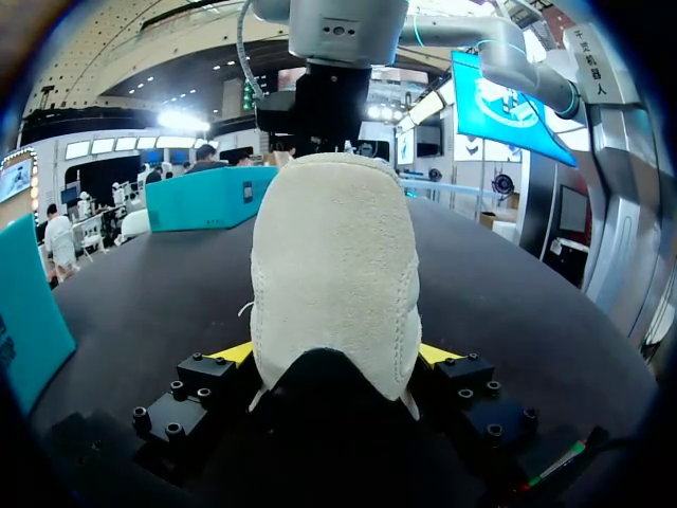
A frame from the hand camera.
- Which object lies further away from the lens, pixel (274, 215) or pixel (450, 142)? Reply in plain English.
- Pixel (450, 142) is deeper.
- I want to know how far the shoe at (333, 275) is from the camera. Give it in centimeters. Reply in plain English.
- 6.8 cm from the camera.
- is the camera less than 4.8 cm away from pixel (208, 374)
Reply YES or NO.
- NO
